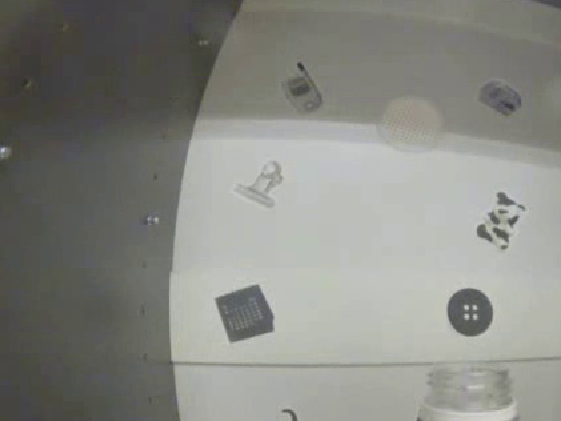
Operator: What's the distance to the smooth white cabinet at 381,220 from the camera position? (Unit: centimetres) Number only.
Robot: 35.2
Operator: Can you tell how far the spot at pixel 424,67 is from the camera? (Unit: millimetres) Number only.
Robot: 390
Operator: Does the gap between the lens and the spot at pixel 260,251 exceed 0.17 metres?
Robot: Yes.
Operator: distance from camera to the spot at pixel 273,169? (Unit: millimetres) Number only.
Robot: 373
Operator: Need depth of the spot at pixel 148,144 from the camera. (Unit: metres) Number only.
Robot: 0.291
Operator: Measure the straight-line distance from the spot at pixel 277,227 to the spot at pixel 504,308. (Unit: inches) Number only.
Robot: 8.4
